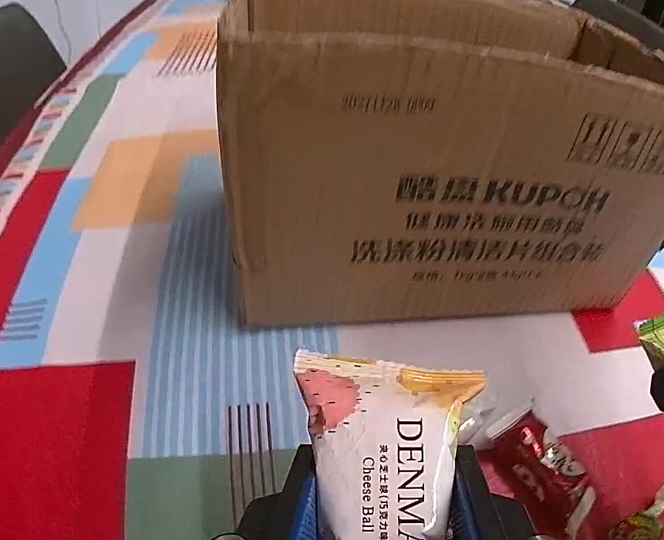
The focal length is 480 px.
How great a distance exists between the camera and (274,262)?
0.209m

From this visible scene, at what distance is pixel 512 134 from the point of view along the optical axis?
16.9 centimetres

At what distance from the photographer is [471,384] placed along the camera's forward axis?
4.42 inches

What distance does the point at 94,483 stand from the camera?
18.3cm

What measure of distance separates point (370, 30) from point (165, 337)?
216mm

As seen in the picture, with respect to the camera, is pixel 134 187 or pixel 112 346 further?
pixel 134 187

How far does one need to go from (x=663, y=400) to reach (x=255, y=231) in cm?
17.4

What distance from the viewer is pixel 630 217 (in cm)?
20.5

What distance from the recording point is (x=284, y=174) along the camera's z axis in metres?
0.176

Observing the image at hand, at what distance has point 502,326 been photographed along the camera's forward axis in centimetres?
25.6

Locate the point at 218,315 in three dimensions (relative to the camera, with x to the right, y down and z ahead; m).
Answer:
(-0.062, 0.024, 0.254)

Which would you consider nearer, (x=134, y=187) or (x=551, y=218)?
(x=551, y=218)

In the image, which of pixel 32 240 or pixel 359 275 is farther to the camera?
pixel 32 240

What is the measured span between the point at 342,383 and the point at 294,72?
3.94 inches

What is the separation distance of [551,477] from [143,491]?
0.589ft

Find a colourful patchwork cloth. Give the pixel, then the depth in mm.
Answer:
[28,432], 197 mm

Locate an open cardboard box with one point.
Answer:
[453, 154]

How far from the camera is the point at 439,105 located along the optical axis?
160 mm

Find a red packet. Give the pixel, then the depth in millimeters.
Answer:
[537,470], 176 millimeters

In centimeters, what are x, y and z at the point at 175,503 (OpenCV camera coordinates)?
(-7.1, 9.8, 18.0)
